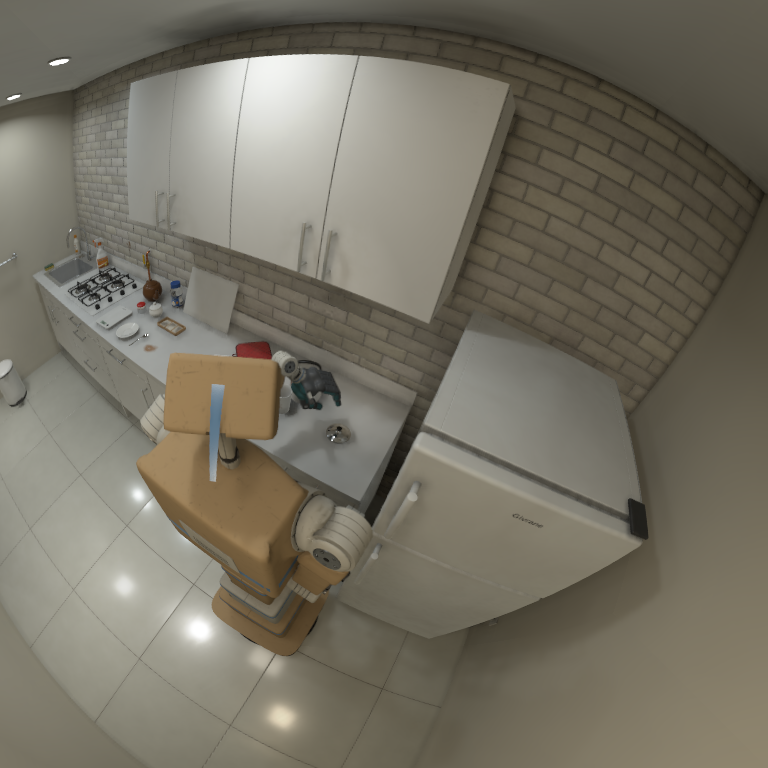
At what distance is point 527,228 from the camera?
39.44 inches

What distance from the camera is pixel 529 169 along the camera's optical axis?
34.71 inches

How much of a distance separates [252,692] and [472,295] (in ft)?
7.16

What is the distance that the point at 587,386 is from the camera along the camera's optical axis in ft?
3.13

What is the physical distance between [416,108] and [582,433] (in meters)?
0.94

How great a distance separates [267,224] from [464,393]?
0.83 meters

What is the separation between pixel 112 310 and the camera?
1.64m

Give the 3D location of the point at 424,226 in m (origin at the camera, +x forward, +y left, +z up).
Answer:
(0.834, -0.108, 0.420)

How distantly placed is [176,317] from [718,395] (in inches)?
100.71

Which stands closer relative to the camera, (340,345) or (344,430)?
(344,430)

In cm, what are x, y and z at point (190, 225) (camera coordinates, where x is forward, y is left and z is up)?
(112.7, 79.2, 64.9)

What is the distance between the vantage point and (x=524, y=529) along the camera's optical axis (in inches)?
26.05

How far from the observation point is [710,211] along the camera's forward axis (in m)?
0.65

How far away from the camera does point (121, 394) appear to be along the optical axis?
192.8cm

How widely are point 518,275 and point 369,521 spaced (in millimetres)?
1725

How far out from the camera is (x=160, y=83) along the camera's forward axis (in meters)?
0.76

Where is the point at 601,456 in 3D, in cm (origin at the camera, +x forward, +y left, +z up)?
(72.8, -55.4, -18.5)

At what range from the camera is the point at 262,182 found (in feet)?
3.01

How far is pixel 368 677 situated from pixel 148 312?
98.02 inches

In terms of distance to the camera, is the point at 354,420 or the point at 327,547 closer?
the point at 327,547

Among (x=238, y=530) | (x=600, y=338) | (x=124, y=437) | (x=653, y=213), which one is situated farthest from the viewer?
(x=124, y=437)

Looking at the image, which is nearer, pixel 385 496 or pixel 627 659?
pixel 627 659

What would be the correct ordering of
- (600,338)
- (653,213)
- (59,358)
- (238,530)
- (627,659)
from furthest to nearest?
(59,358), (600,338), (653,213), (627,659), (238,530)
